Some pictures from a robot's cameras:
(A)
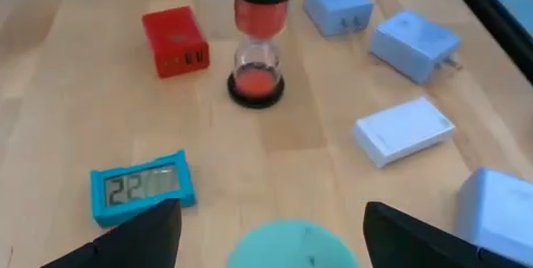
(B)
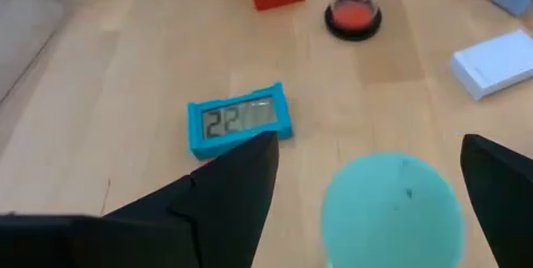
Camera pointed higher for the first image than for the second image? yes
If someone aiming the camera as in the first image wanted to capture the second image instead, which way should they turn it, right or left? left
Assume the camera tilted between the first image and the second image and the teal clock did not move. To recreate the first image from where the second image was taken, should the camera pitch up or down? up
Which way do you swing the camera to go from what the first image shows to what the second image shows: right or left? left
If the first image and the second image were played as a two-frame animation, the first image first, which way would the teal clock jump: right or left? right
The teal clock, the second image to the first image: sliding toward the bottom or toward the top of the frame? toward the bottom
